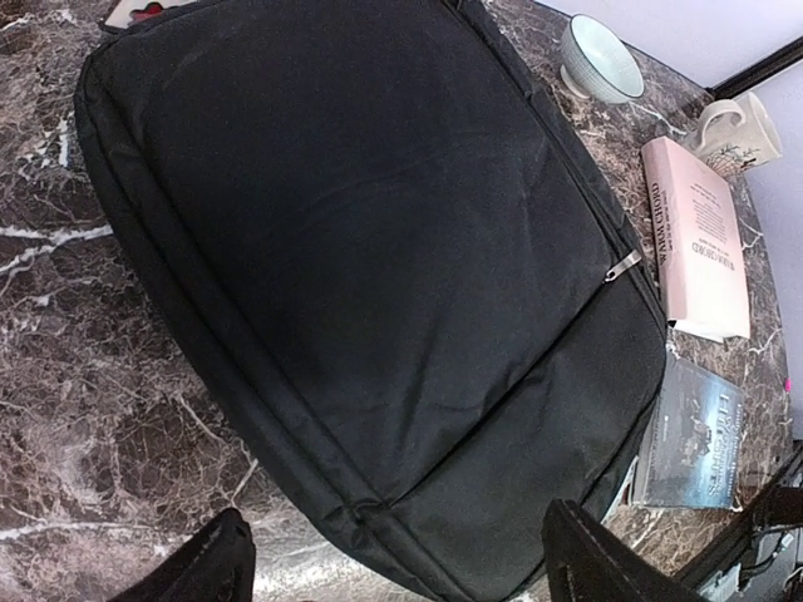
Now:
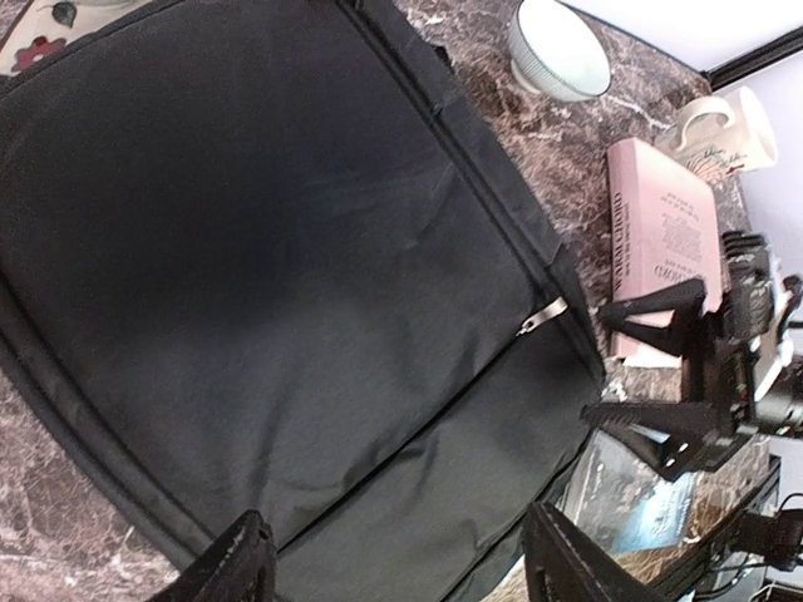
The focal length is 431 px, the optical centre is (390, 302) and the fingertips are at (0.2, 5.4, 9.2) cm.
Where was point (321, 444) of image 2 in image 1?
[469, 362]
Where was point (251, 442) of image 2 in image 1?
[409, 355]
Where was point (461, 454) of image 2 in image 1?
[571, 385]
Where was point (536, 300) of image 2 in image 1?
[613, 256]
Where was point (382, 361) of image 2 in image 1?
[516, 285]
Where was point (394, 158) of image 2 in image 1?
[507, 124]
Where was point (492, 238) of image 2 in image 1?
[579, 200]
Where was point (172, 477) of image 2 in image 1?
[324, 396]
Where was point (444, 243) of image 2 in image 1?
[548, 198]
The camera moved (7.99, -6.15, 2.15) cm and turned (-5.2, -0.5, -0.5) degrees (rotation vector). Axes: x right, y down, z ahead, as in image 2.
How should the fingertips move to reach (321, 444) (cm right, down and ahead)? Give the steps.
Match in image 1: (469, 362)
Lens distortion: small
Without the rotation = (469, 362) rotated by (5.2, 0.5, 0.5) degrees = (472, 323)
Shift in x = 472 - 321 = 151 px
Pixels from centre = 472 - 390 = 82 px
Depth = (focal length * move right - pixels from centre * move ahead) / shift = (431 * 7.99 - 82 * 2.15) / 151 = (3443.69 - 176.3) / 151 = 3267.39 / 151 = 21.6 cm
Right of the camera ≈ -3.6 cm
Down from the camera ≈ 7.4 cm
From the fingertips = (right, down, depth) - fingertips = (-3.6, 7.4, 21.6) - (0.2, 5.4, 9.2) = (-3.8, 2.0, 12.4) cm
Between the fingers? no
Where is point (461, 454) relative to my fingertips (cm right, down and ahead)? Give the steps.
Match in image 1: (571, 385)
Lens distortion: too large to triangulate
Depth by eye ≈ 24.8 cm
Right of the camera ≈ 4.3 cm
Down from the camera ≈ 9.2 cm
From the fingertips = (right, down, depth) - fingertips = (4.3, 9.2, 24.8) - (0.2, 5.4, 9.2) = (4.1, 3.8, 15.6) cm
Between the fingers? no
